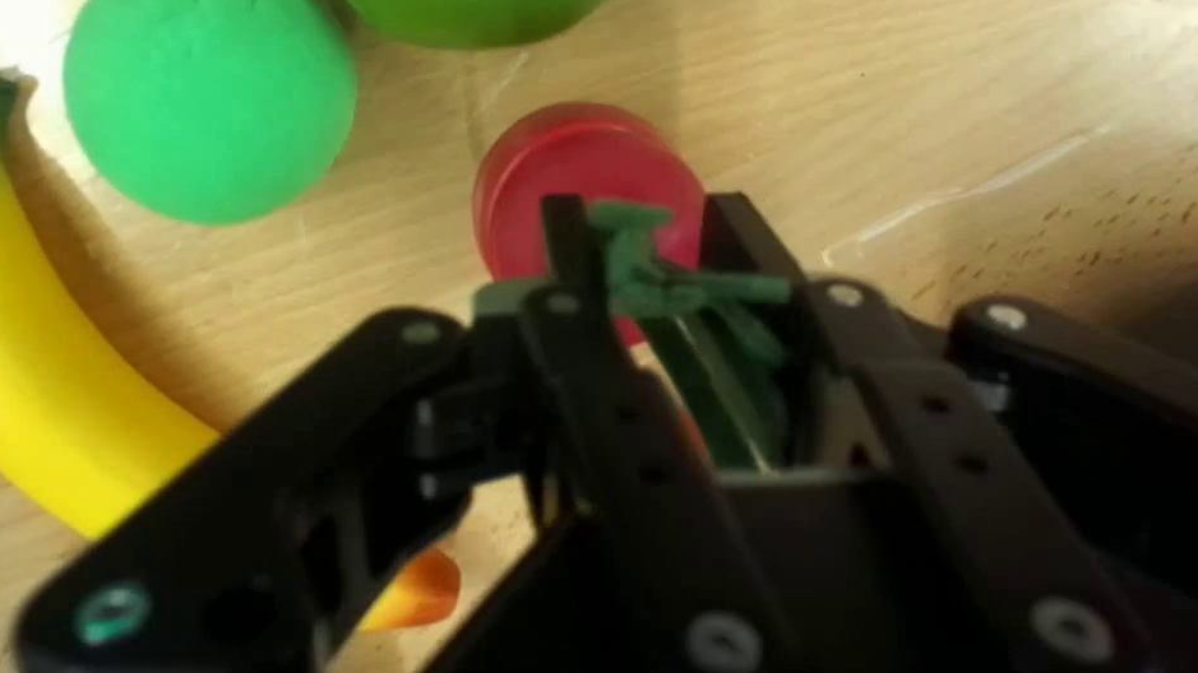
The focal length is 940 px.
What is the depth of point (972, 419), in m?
0.093
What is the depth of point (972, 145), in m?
0.233
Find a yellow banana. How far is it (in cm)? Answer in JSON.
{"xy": [55, 408], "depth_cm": 23.3}
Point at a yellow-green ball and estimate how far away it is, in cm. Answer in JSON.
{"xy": [208, 64], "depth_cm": 18.6}
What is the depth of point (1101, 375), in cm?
10.7
